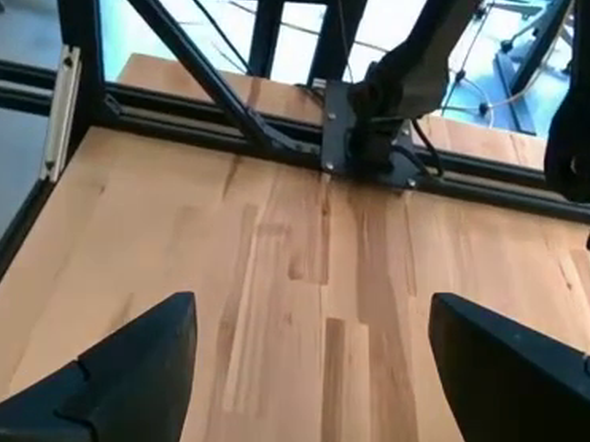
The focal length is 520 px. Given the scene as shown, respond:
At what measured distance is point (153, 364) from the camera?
0.076m

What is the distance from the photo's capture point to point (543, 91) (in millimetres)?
2771

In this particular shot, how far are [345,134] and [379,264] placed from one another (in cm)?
20.0

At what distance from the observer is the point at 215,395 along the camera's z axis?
446 millimetres

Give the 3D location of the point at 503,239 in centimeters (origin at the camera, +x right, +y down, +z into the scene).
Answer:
(26.0, 2.3, 65.8)

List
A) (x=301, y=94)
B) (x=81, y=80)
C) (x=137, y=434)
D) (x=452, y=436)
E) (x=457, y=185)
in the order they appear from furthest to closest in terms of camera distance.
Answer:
(x=301, y=94) > (x=457, y=185) > (x=81, y=80) > (x=452, y=436) > (x=137, y=434)

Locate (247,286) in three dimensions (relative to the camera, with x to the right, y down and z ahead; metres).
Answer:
(-0.049, 0.068, 0.530)

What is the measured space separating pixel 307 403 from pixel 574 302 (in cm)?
35.2

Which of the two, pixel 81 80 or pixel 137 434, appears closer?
pixel 137 434

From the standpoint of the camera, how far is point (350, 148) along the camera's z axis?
67.7cm

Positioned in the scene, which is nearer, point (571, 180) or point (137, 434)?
point (137, 434)

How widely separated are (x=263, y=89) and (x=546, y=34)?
2.163 metres

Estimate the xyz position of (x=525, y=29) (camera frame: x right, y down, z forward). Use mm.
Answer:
(1282, -1069, 2925)

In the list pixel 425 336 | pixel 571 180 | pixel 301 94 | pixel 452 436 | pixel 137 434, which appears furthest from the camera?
pixel 301 94

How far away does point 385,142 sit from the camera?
65.4 centimetres

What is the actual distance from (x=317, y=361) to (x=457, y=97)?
2.345 m

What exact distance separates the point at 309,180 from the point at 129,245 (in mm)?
241

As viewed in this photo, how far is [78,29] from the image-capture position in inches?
21.91

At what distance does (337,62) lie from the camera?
1.082m

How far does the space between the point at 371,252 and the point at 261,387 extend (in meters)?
0.214

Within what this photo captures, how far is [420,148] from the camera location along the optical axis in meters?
0.713

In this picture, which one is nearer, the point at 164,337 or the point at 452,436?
the point at 164,337

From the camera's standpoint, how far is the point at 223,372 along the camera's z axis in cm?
46.1
